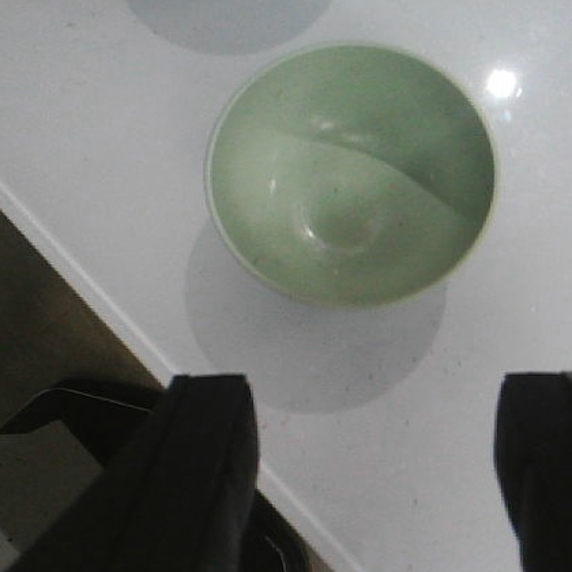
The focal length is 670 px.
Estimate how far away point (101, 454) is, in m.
0.927
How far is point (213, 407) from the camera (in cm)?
9.8
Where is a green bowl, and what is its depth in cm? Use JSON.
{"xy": [352, 170], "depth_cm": 35.4}
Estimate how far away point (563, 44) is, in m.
0.396
